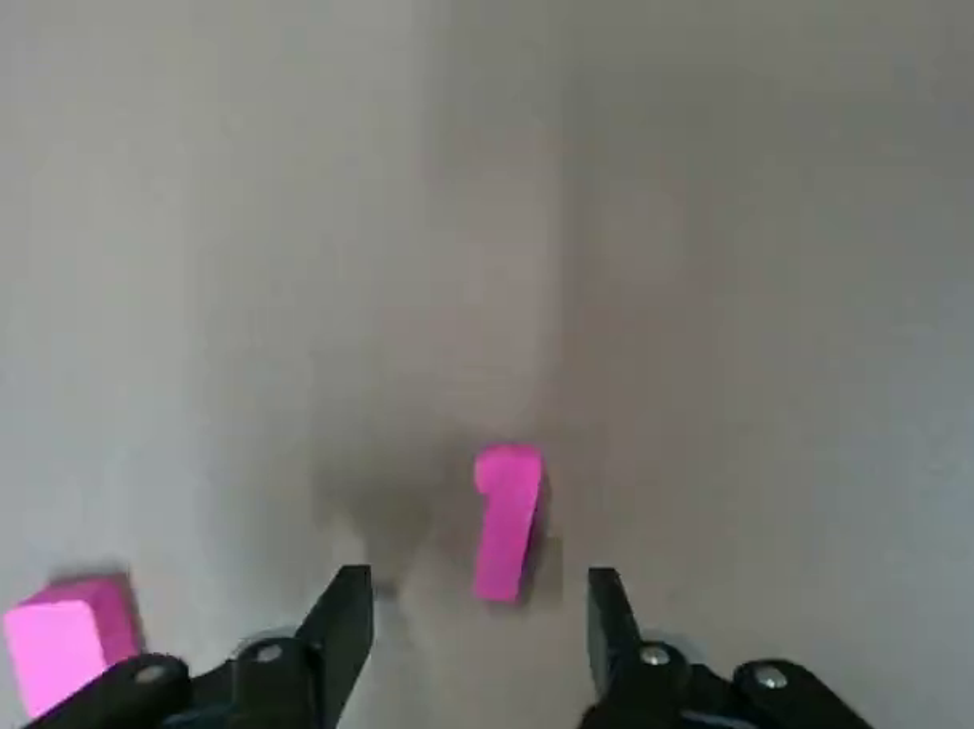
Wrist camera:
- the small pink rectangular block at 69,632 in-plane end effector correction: left: 10 cm; down: 1 cm
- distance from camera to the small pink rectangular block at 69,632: 16 cm
